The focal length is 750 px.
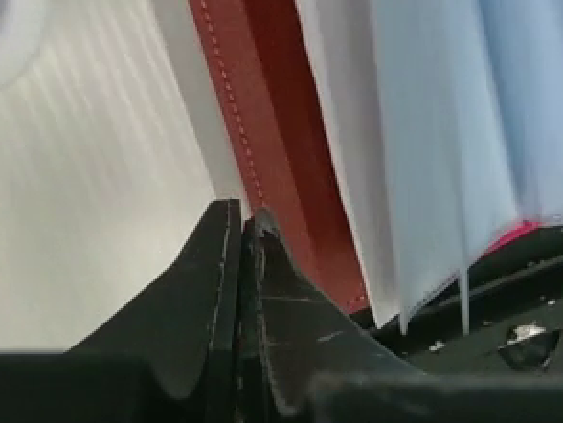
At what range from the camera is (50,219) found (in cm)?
19.8

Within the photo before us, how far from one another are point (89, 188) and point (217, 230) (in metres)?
0.081

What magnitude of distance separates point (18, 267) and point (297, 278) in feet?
0.392

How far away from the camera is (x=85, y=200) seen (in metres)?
0.198

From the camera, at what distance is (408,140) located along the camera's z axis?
0.664 ft

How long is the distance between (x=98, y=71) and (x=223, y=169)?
0.139 feet

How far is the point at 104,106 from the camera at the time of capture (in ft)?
0.627

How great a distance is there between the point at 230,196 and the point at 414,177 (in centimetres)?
5.0

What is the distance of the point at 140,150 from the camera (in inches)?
7.75

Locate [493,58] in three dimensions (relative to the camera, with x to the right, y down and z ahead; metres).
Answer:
(0.057, -0.042, 0.204)

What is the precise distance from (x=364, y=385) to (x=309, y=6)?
0.163 meters

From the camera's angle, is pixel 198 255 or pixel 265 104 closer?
pixel 198 255

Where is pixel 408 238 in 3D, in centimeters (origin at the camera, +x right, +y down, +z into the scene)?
(3.5, 0.7, 21.1)

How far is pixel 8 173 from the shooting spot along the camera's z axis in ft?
0.628

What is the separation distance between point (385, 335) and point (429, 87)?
0.078 m

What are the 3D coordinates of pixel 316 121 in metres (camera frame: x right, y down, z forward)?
(0.009, -0.025, 0.203)

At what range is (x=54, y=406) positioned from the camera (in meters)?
0.033

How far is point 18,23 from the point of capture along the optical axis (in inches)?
5.62

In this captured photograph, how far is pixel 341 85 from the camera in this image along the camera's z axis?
0.194m
